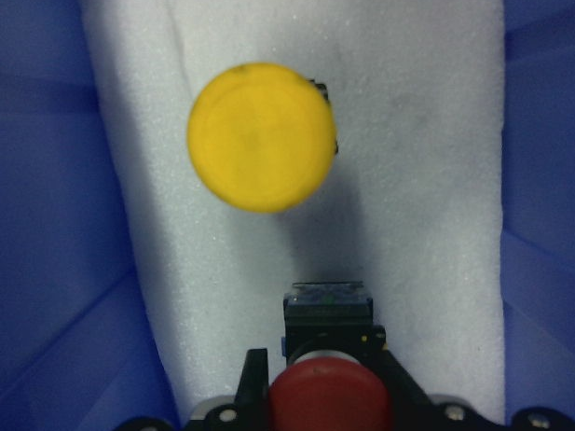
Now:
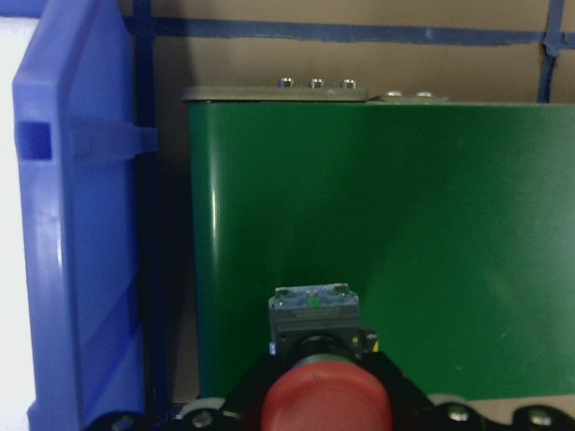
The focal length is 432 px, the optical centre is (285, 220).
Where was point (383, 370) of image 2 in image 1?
on the gripper
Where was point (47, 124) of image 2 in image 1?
out of view
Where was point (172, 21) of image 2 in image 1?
out of view
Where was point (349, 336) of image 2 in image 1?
moved
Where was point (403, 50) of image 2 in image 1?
out of view
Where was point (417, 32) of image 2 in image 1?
out of view
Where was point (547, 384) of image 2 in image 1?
out of view
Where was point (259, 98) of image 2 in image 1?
out of view
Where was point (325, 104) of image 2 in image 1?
out of view
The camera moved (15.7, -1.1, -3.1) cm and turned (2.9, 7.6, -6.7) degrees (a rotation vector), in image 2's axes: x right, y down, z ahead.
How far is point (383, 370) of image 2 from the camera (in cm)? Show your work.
In image 1: it moves with the camera, so can't triangulate
Estimated depth ≈ 13.8 cm
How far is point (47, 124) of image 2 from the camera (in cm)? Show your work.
In image 1: out of view, so can't triangulate
Estimated depth ≈ 11.8 cm
